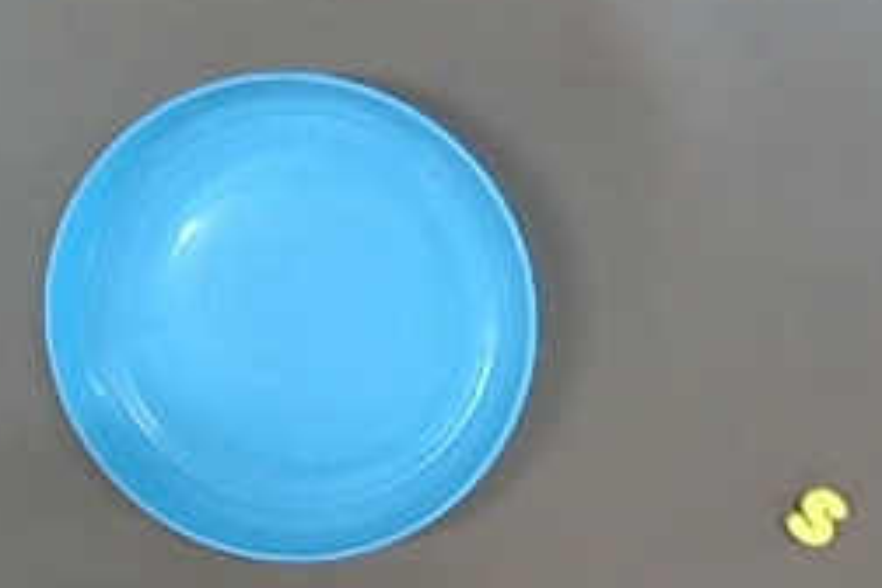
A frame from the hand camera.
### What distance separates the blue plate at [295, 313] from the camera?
about 22.1 inches

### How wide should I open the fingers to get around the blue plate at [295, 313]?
about 7.7 inches

